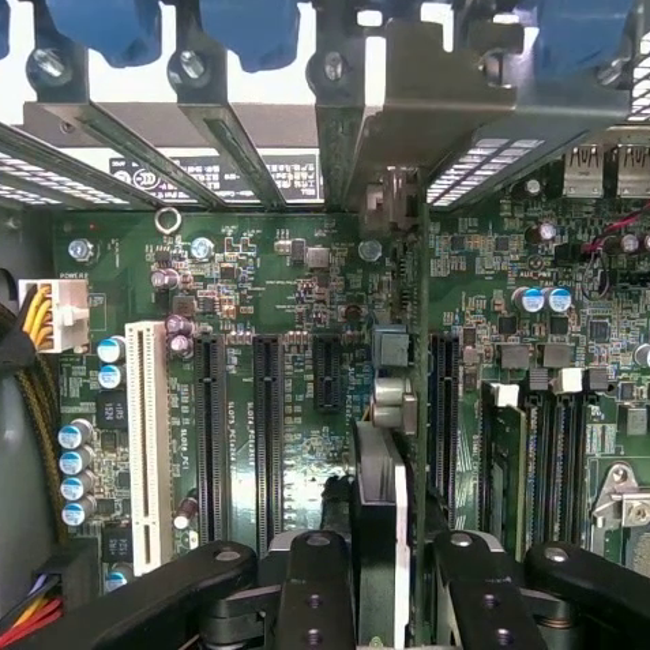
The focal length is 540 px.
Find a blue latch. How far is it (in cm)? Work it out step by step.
Pixel: (121, 23)
Opposite edges: (60, 32), (160, 32)
Span in pixels = 160 − 60 = 100 px
Physical span ≈ 1.2 cm
Depth = focal length × physical span ÷ span in pixels = 540 × 1.2 ÷ 100 = 6.5 cm
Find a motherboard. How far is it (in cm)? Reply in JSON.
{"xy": [256, 270], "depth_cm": 18.8}
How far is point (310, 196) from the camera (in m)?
0.17
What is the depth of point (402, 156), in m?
0.11
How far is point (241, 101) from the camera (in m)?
0.08
